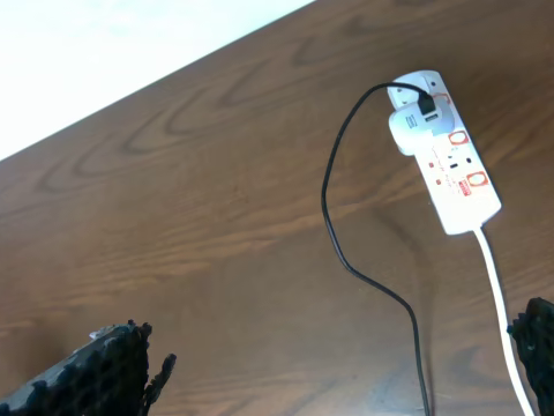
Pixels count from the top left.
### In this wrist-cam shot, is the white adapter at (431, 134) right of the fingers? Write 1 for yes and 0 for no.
1

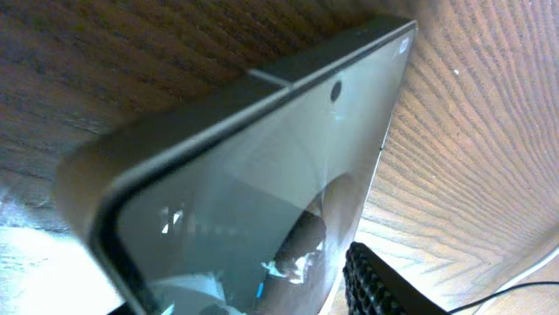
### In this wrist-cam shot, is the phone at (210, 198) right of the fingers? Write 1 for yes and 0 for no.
0

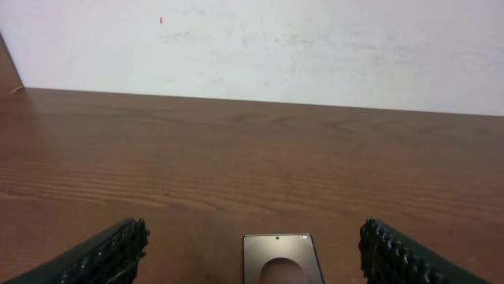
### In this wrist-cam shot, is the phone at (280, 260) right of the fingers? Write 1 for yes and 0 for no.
1

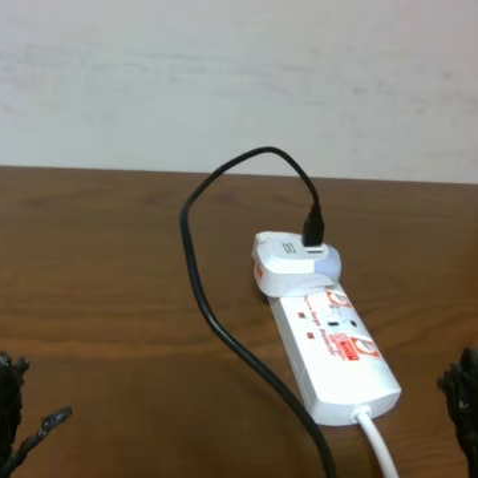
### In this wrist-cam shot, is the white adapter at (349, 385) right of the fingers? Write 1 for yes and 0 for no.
1

